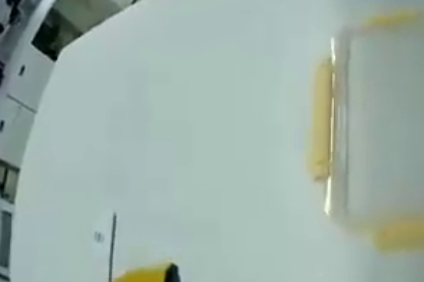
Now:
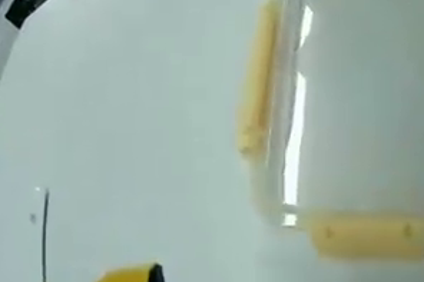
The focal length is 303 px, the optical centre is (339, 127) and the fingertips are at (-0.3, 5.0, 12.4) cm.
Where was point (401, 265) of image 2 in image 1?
out of view
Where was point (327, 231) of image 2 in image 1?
[382, 232]
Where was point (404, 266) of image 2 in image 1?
out of view
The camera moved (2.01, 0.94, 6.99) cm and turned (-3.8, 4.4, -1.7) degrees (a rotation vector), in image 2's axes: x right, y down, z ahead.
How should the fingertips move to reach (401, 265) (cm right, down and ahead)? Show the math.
Match in image 1: out of view, so can't triangulate
Depth by eye ≈ 15.2 cm
Right of the camera ≈ 3.4 cm
Down from the camera ≈ 7.6 cm
From the fingertips = (right, down, depth) - fingertips = (3.4, 7.6, 15.2) - (-0.3, 5.0, 12.4) = (3.7, 2.6, 2.8) cm
Between the fingers? no
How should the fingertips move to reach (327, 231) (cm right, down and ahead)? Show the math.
Match in image 1: (382, 232)
Lens distortion: too large to triangulate
Depth by eye ≈ 16.4 cm
Right of the camera ≈ -0.7 cm
Down from the camera ≈ 5.8 cm
From the fingertips = (right, down, depth) - fingertips = (-0.7, 5.8, 16.4) - (-0.3, 5.0, 12.4) = (-0.4, 0.8, 4.0) cm
Between the fingers? no
